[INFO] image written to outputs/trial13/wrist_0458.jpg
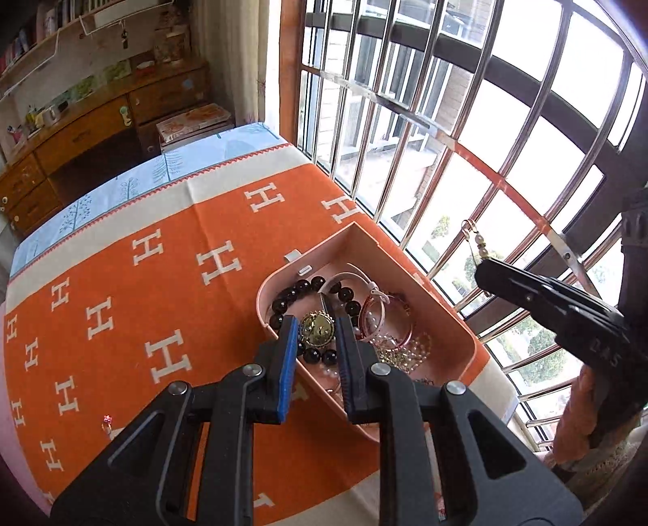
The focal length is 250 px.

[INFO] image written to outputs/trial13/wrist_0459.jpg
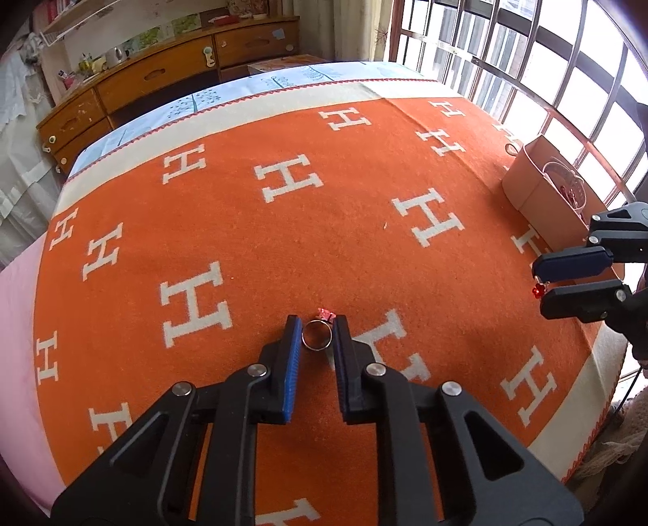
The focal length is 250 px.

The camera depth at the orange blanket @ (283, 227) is sixteen centimetres.
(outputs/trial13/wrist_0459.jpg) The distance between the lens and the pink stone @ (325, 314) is thirteen centimetres.
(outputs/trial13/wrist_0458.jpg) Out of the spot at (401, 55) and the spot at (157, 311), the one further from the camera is the spot at (401, 55).
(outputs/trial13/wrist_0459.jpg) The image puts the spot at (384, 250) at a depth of sixteen centimetres.
